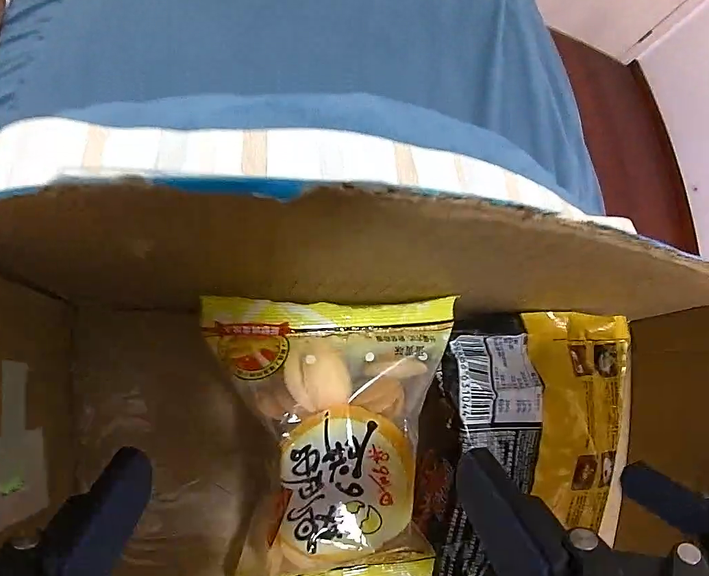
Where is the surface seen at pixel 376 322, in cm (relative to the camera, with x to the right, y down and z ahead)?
(0.7, 1.1, 14.2)

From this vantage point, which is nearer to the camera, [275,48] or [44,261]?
[44,261]

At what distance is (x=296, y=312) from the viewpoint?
13.6 cm

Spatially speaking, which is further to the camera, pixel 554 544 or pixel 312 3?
pixel 312 3

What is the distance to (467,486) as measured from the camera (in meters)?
0.104

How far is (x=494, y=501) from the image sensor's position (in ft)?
0.295

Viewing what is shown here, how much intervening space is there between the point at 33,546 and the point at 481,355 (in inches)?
6.25

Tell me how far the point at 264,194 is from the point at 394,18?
2.430 feet

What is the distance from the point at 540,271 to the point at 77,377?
0.174m

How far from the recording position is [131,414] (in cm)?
14.6

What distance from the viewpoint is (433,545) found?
0.150m

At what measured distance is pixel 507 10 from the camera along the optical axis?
706 mm

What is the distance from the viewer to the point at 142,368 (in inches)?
5.95

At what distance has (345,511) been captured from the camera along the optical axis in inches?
4.95

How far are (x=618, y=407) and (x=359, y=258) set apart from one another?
0.149 meters

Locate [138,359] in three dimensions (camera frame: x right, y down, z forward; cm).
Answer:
(-8.6, 2.8, 15.1)

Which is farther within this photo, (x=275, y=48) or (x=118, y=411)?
(x=275, y=48)
